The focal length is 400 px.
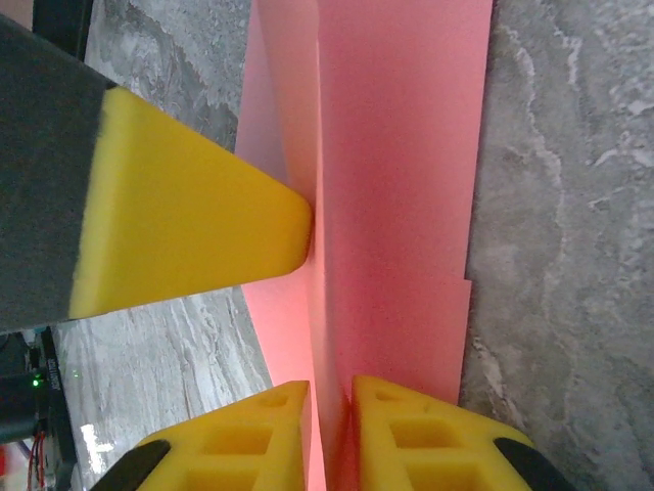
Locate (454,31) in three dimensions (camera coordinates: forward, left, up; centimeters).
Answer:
(8.6, -2.7, 4.6)

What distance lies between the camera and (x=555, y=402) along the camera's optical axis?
0.070 meters

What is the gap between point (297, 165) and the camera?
12.6 centimetres

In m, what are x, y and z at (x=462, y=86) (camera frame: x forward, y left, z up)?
(0.085, -0.029, 0.034)

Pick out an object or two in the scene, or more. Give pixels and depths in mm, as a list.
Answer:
- paper [398,184]: 94 mm

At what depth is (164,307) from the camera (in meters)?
0.203

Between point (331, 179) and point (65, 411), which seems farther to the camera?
point (65, 411)

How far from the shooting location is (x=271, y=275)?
7.7cm

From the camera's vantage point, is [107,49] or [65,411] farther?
[65,411]

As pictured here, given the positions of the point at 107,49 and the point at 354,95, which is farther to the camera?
the point at 107,49

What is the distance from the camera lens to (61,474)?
0.333m

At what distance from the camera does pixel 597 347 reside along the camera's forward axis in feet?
0.216

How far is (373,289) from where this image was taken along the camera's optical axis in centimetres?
9.7

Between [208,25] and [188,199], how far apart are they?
0.501 feet

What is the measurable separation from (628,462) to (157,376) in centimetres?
19.9

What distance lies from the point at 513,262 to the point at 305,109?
79 mm

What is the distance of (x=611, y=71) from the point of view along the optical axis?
2.61 inches

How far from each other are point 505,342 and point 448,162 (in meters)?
0.039
